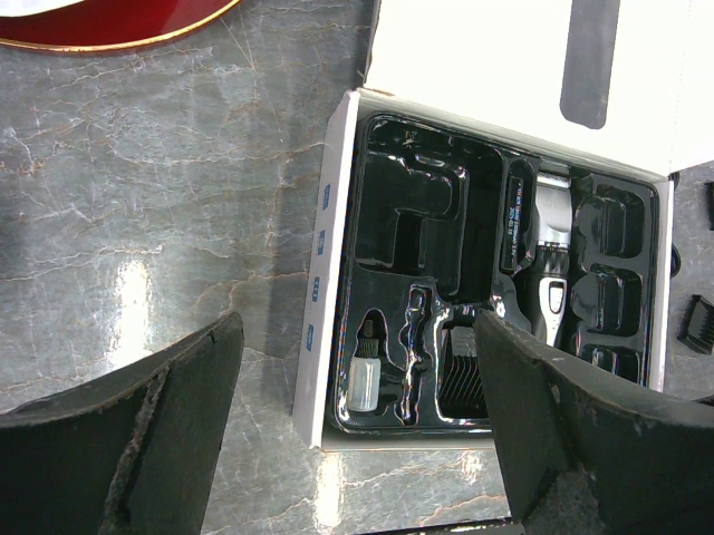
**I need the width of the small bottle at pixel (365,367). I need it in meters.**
The small bottle at pixel (365,367) has a width of 0.018 meters.

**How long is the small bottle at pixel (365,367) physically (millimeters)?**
Along its longest axis, the small bottle at pixel (365,367) measures 54 millimeters.

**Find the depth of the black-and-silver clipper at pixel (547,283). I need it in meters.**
Seen from the camera, the black-and-silver clipper at pixel (547,283) lies at a depth of 0.310 meters.

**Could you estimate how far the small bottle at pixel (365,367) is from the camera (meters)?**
The camera sees the small bottle at pixel (365,367) at a depth of 0.258 meters.

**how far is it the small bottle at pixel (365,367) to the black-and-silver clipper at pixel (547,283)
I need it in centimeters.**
Taking depth into account, the small bottle at pixel (365,367) and the black-and-silver clipper at pixel (547,283) are 14.8 centimeters apart.

